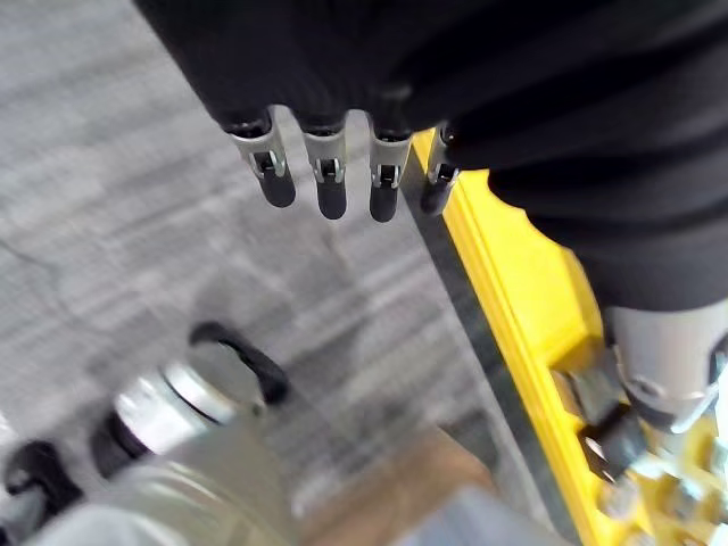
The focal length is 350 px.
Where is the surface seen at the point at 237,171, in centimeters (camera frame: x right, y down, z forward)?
(-21.1, -19.2, 55.9)

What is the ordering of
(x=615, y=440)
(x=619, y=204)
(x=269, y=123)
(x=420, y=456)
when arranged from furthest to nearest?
(x=420, y=456)
(x=615, y=440)
(x=269, y=123)
(x=619, y=204)

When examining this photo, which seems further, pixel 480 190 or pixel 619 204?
pixel 480 190

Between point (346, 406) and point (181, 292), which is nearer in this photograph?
point (181, 292)

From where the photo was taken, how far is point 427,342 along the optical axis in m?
0.701

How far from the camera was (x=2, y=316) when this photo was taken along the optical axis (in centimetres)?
47.2

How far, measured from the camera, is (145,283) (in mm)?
529

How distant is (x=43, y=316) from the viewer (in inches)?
19.26

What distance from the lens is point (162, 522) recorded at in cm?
16.6

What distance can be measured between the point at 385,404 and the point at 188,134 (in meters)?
0.561

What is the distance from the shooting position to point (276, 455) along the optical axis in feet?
2.017

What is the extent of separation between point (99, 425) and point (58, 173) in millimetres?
362

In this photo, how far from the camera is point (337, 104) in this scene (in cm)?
7.8

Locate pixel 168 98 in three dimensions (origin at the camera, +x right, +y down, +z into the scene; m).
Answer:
(-0.296, -0.285, 0.520)

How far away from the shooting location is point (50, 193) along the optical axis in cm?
48.2

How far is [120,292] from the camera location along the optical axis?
51.9 cm

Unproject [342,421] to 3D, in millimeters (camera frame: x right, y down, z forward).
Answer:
(-52, 237, 653)

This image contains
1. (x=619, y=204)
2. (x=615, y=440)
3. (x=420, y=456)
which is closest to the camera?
(x=619, y=204)

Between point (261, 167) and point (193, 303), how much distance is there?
0.477 metres

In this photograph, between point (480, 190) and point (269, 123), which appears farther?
point (480, 190)

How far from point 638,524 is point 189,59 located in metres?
0.943

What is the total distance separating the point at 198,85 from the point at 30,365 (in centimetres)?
61.5

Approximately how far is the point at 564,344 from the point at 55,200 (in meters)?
0.764
